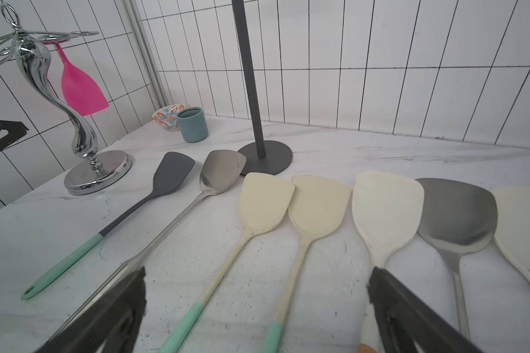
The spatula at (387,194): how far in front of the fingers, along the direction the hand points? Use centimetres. 21.7 cm
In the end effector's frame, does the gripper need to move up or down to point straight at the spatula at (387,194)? down
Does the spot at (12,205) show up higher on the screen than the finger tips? yes
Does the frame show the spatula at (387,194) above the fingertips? yes
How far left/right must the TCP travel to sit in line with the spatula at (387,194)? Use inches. right by 7.7 in
